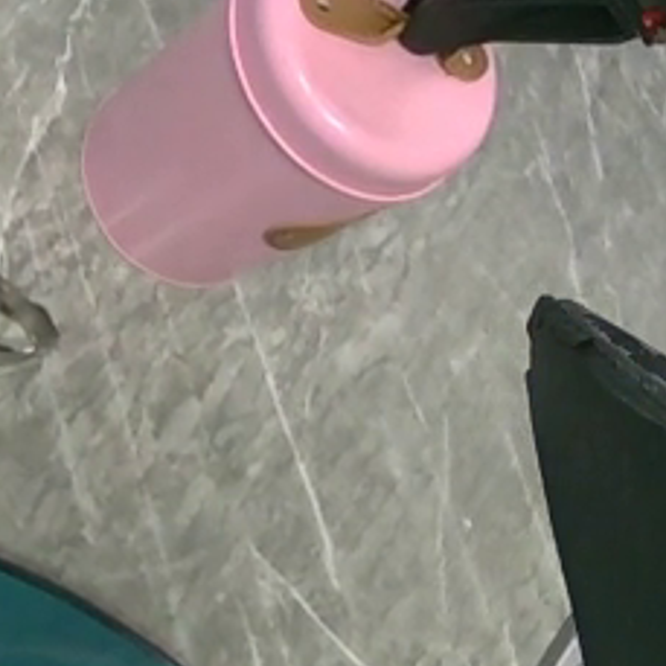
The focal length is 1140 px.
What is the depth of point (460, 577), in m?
0.54
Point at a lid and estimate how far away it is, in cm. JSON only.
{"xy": [373, 117], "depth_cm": 38.8}
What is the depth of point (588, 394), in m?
0.12
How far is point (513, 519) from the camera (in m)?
0.57
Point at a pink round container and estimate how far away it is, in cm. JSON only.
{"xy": [263, 132], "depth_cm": 39.7}
